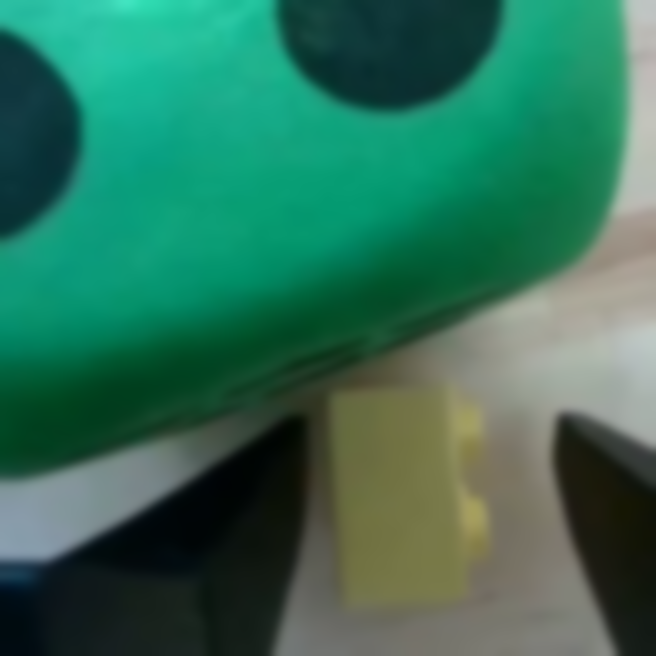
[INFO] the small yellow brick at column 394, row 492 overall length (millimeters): 32
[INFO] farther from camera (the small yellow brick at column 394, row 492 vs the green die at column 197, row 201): small yellow brick
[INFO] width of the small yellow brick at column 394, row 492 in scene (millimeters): 20
